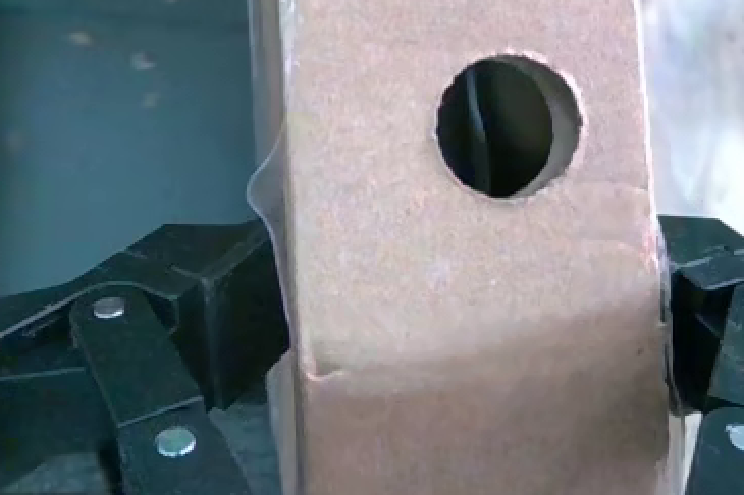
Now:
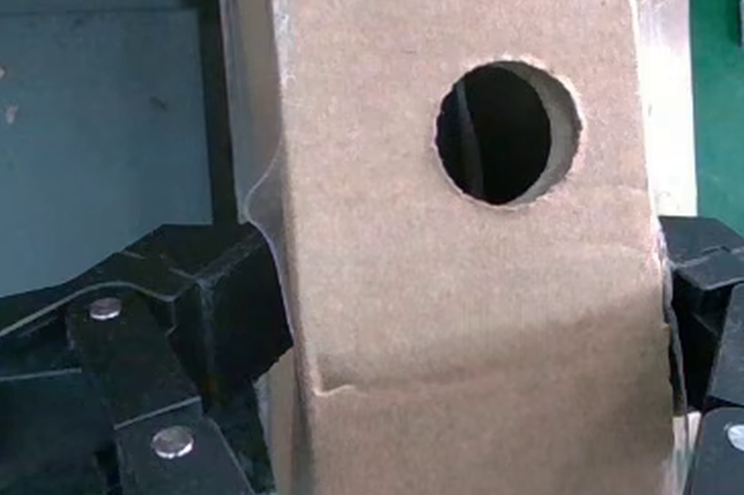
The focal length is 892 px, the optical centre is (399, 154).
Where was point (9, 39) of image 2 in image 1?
[159, 41]
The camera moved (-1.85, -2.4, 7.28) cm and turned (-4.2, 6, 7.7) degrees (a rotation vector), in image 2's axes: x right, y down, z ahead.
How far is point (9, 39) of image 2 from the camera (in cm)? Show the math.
Match in image 1: (159, 41)
Lens distortion: small
Without the rotation = (159, 41) rotated by (4.2, -6, -7.7) degrees = (34, 10)
Disparity in y = 10 − 39 = -29 px
Pixels from centre = 10 − 154 = -144 px
Depth = (focal length × move down − pixels from centre × move ahead) ÷ disparity = (892 × (-2.4) − (-144) × 7.28) ÷ (-29) = (-2140.8 − (-1048.32)) ÷ (-29) = -1092.48 ÷ (-29) = 37.7 cm
